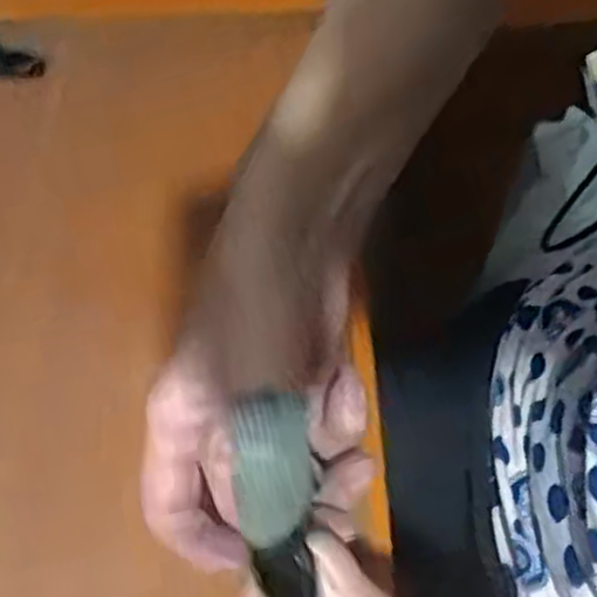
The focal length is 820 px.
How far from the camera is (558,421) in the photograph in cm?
42.4

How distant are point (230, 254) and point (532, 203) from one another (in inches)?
29.28

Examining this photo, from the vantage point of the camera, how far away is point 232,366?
281mm

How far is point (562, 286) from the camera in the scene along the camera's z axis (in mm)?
503

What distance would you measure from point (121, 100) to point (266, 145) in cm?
24.3

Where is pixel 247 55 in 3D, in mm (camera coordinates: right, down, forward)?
(-35, -163, 550)

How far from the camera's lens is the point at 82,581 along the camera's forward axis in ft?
1.232

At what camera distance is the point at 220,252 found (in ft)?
0.935

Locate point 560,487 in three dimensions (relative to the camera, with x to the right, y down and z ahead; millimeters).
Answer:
(128, 93, 408)

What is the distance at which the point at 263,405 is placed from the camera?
25.8 cm

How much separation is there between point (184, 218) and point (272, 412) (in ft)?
0.742

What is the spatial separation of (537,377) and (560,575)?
11.1cm

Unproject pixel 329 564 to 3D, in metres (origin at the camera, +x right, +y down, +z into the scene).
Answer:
(0.009, 0.079, 0.243)

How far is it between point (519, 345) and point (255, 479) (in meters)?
0.271

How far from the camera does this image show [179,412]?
0.279m

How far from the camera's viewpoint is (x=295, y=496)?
248 millimetres

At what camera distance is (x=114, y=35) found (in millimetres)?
542

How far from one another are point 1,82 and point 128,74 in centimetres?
8.0
